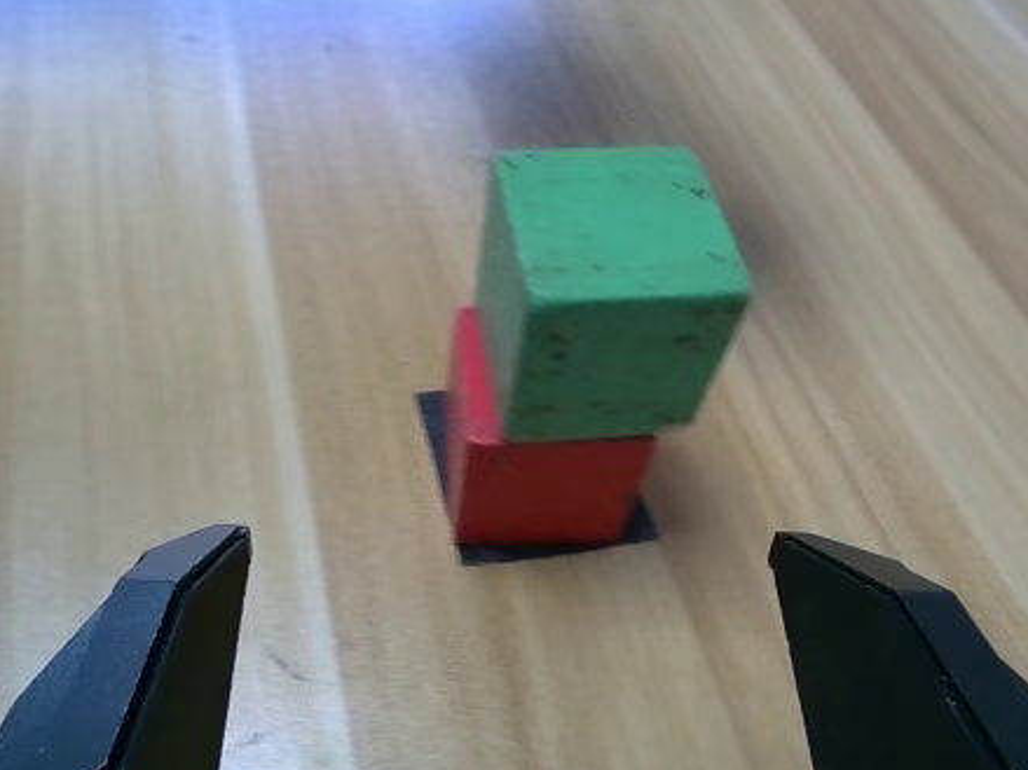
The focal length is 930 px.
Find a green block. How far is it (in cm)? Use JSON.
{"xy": [612, 270], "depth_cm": 15.3}
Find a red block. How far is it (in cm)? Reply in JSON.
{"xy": [511, 492], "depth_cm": 19.3}
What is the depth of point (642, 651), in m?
0.199
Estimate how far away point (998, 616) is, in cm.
20.8
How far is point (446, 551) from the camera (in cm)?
21.1
